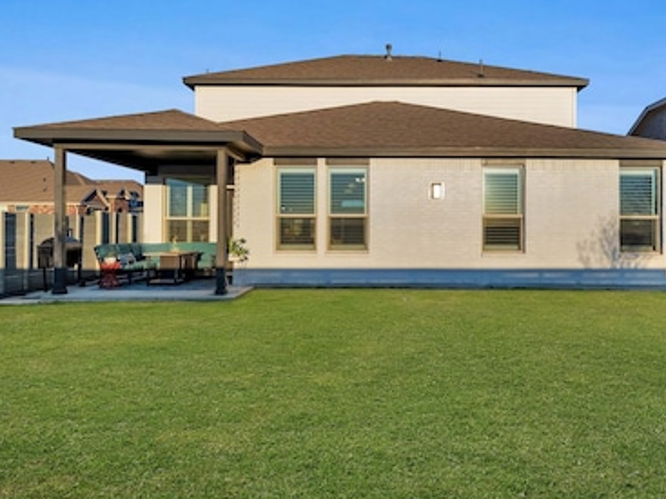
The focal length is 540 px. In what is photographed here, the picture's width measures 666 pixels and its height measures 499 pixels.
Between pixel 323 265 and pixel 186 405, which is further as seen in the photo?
pixel 323 265

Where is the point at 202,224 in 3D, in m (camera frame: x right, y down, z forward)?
(-3.18, -0.66, 13.90)

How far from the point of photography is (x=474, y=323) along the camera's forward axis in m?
7.78

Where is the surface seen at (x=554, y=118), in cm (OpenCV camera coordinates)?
(628, -371, 1470)

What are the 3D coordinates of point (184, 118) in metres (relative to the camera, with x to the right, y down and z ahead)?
(-3.06, -2.75, 11.66)

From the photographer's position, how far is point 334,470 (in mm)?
3322

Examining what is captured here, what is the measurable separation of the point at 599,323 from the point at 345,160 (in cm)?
629

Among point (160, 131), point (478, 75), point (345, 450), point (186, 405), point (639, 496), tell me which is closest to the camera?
point (639, 496)

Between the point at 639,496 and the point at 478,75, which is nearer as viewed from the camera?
the point at 639,496

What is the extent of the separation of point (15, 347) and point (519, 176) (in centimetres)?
943

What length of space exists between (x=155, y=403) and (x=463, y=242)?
830 cm

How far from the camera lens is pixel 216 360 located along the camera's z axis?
6.09 metres

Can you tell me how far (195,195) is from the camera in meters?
13.9

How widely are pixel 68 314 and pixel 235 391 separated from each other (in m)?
5.37

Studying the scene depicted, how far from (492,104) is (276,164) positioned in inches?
267

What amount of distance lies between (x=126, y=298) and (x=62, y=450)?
7.16 m

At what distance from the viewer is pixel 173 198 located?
1395 centimetres

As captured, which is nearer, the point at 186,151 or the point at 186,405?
the point at 186,405

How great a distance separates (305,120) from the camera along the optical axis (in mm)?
13566

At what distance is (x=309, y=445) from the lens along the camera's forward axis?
3.72m

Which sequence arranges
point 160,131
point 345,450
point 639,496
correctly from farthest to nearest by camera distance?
point 160,131, point 345,450, point 639,496

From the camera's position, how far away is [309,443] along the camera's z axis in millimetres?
3746

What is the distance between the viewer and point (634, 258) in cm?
1125
